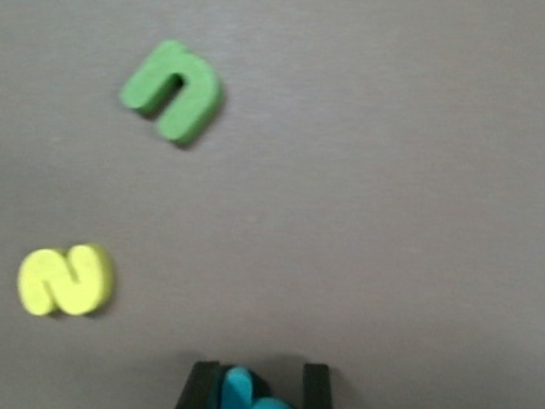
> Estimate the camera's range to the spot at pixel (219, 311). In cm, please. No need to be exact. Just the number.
17
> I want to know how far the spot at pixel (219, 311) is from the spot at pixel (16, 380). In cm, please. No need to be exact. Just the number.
7
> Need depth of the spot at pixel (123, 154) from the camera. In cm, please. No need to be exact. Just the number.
17
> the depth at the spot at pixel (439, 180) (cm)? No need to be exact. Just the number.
16
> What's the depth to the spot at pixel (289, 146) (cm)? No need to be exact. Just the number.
17
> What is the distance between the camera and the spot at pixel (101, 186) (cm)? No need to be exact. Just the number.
17
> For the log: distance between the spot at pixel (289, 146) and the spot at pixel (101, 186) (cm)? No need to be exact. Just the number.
6
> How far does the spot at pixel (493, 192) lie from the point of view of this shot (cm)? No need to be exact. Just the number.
16
